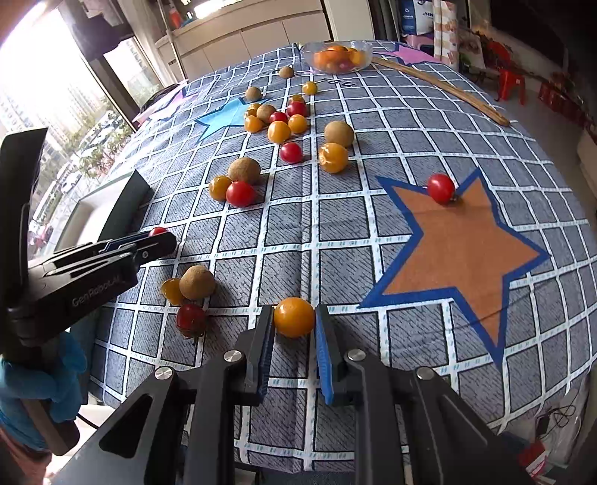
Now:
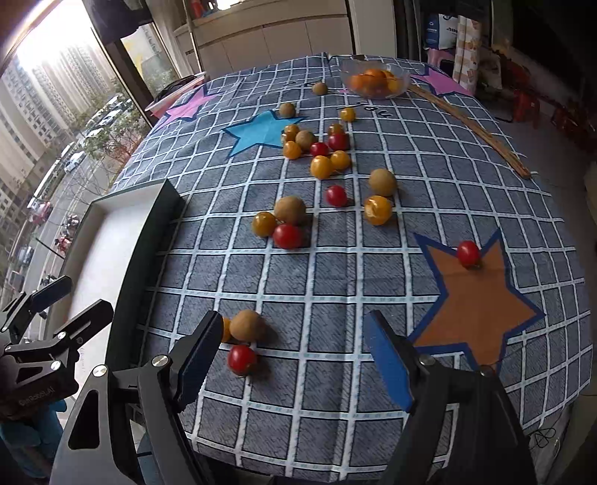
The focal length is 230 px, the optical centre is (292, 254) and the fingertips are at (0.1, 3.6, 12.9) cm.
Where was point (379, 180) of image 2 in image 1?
[334, 131]
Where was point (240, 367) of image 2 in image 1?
[185, 324]
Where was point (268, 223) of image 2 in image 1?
[222, 184]
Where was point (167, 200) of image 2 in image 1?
[137, 187]
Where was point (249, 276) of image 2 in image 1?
[205, 238]
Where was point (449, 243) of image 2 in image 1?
[418, 182]
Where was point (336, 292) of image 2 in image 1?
[289, 240]
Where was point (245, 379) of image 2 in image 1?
[197, 344]
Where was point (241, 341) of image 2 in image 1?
[192, 300]
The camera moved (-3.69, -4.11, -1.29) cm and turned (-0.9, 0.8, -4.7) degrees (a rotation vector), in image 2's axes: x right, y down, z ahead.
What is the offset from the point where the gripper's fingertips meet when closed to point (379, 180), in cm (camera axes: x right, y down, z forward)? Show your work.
Same point in image 1: (334, 131)
Lens distortion: too large to triangulate
Depth by eye ~ 19.1 cm
Right of the camera ~ 7.9 cm
Down from the camera ~ -6.8 cm
Offset = (right, down, depth) - fingertips = (7.9, -6.8, 19.1) - (0.1, 3.6, 12.9) = (7.8, -10.4, 6.2) cm
Between the fingers? no
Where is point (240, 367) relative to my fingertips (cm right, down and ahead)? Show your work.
Same point in image 1: (185, 324)
Lens distortion: too large to triangulate
Depth by eye ~ 14.1 cm
Right of the camera ~ -3.6 cm
Down from the camera ~ 7.7 cm
Offset = (right, down, depth) - fingertips = (-3.6, 7.7, 14.1) - (0.1, 3.6, 12.9) = (-3.7, 4.1, 1.2) cm
Between the fingers? no
